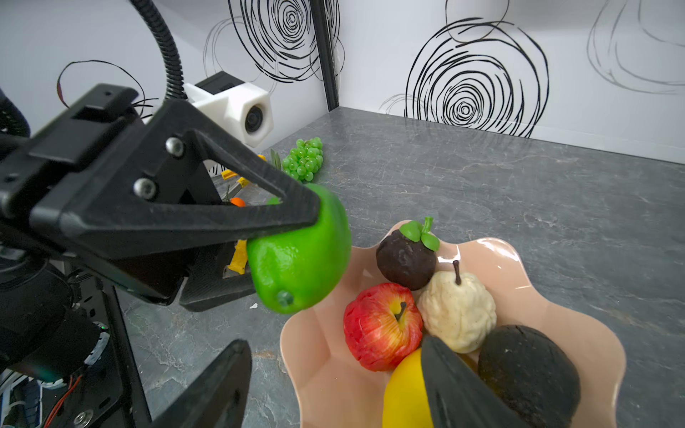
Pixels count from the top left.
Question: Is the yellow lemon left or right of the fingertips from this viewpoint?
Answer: Right.

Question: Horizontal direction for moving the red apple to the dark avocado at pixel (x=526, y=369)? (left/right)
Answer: Right.

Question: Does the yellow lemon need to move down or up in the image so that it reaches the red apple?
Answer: Up.

